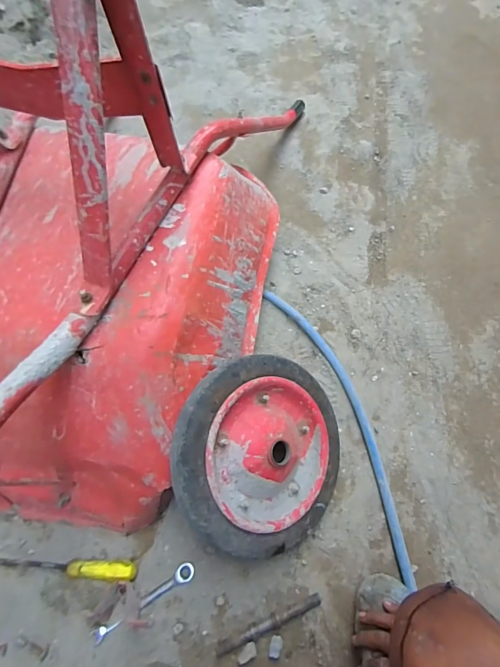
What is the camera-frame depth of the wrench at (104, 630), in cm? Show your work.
Opposite edges: (95, 641), (194, 566)
Real size across the line of sight ~ 19.2 cm
Size in pixels = sqrt((194 - 95)**2 + (641 - 566)**2) = 124 px
Focal length ~ 380 px
Distance = focal length * real size / size in pixels = 380 * 19.2 / 124 = 58.8 cm
